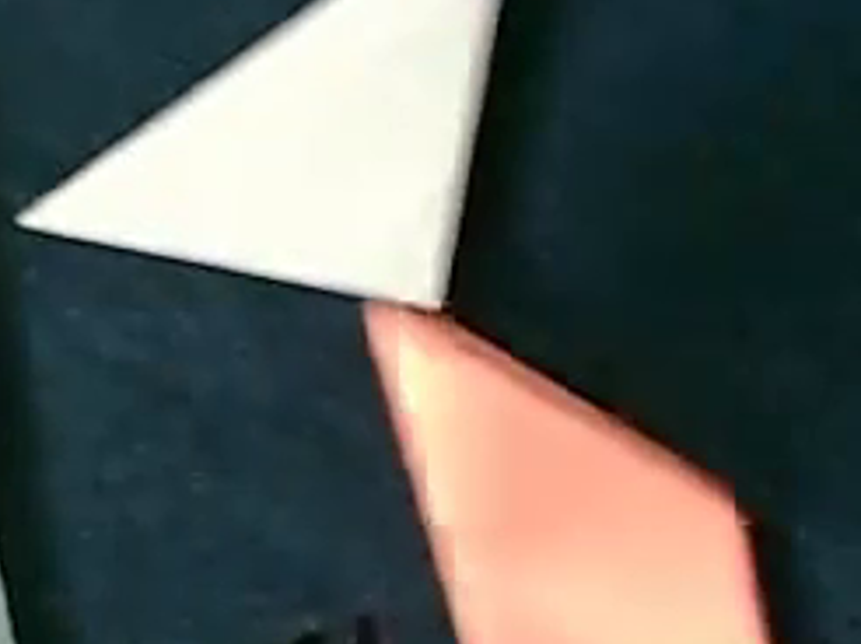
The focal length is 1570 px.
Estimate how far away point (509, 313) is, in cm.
13.5
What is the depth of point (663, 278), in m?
0.134
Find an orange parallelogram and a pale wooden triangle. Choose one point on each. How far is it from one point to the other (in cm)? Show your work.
Orange parallelogram: at (603, 628), depth ~ 14.4 cm
Pale wooden triangle: at (330, 124), depth ~ 12.8 cm
Offset across the image ~ 4.8 cm
Depth offset = 14.4 - 12.8 = 1.6 cm
Straight-line distance = sqrt(offset across the image**2 + depth offset**2) = sqrt(4.8**2 + 1.6**2) = 5.1 cm
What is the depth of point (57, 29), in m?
0.128
